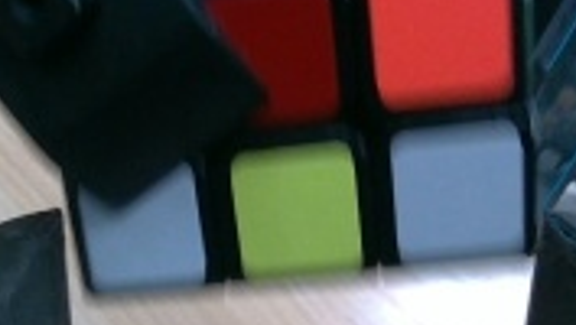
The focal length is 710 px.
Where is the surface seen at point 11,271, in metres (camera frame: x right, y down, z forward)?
(-0.032, 0.012, 0.078)

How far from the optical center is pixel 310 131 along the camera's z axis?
0.308 feet

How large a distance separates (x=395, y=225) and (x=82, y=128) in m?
0.047

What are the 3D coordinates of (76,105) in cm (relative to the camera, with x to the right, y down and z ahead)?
(-2.0, -0.5, 6.6)

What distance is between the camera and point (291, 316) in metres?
0.297

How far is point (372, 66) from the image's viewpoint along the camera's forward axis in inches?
3.68

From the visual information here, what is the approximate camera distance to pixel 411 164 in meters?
0.095

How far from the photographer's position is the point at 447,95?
0.308ft

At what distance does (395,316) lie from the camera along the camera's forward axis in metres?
0.337

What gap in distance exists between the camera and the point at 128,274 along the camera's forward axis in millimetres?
94

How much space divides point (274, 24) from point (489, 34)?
0.028m

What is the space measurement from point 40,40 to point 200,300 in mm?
229

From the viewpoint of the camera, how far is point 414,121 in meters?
0.094

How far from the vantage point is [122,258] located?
9.3 cm

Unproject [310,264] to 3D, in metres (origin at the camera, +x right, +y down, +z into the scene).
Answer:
(0.003, 0.014, 0.096)
